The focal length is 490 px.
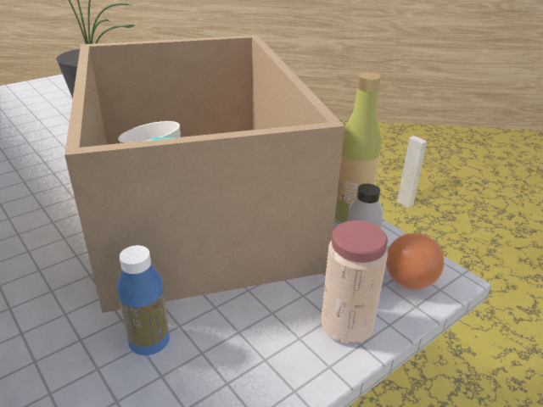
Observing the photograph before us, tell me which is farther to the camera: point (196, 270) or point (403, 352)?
point (196, 270)

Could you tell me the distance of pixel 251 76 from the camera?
0.902 metres

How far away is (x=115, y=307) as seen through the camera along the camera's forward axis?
608mm

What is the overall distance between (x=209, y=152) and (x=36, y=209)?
415 mm

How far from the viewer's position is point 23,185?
2.798ft

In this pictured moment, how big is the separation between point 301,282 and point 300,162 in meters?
0.180

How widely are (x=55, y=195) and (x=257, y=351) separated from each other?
476 mm

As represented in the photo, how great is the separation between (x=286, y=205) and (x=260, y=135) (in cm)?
10.3

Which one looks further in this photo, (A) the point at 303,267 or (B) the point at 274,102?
(B) the point at 274,102

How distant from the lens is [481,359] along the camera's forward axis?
1.717 m

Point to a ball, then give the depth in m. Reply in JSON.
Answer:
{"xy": [415, 261], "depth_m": 0.609}

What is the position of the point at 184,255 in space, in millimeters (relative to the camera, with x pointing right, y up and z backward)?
(-105, -63, -594)

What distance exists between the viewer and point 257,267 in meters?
0.637

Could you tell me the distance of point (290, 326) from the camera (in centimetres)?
59.5

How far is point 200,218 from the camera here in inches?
22.47

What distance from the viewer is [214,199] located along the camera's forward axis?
1.844ft

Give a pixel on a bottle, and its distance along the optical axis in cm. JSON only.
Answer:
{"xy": [142, 302], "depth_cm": 51.0}

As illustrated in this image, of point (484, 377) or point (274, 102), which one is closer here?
point (274, 102)

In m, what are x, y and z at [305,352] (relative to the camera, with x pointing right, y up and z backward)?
(0.039, -0.171, -0.562)

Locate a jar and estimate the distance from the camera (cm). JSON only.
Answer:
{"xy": [353, 281], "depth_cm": 51.4}
